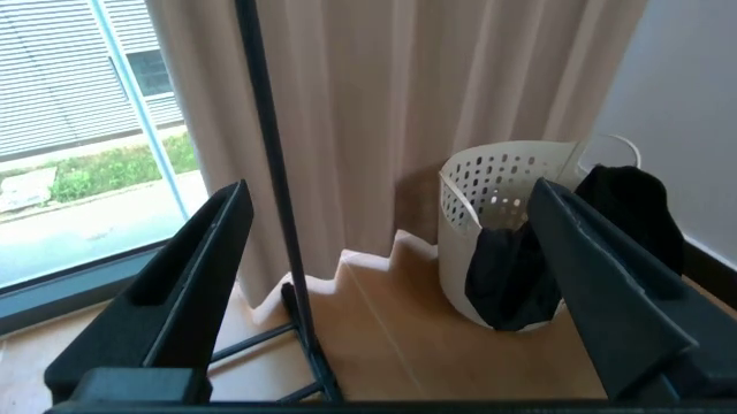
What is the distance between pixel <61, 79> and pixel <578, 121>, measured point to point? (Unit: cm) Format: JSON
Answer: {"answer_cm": 129.6}
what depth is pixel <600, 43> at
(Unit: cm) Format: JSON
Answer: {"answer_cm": 95.0}
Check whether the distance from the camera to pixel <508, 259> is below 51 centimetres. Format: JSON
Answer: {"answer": false}
